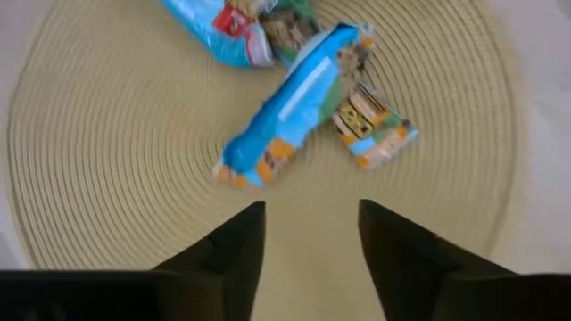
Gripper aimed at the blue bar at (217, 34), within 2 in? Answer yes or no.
No
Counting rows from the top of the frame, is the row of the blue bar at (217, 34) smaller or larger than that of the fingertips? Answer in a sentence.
The row number is smaller for the blue bar at (217, 34).
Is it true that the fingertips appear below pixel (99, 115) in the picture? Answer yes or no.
Yes.
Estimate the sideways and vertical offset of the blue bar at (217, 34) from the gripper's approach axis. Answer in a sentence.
The alignment correction needed for the blue bar at (217, 34) in the gripper's frame is 2.2 in left and 2.8 in up.
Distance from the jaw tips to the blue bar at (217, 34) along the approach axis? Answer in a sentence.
Depth-wise, along the approach, the blue bar at (217, 34) lies in front of the fingers by 4.3 in.
